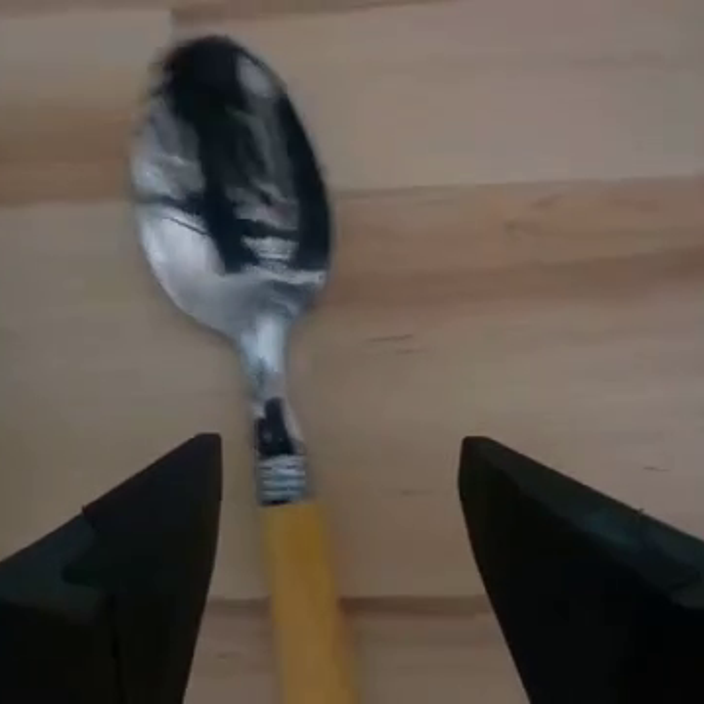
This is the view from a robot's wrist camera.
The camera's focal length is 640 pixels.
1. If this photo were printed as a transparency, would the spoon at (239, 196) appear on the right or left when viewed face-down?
right
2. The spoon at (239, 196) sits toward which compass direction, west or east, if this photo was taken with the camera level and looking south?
east
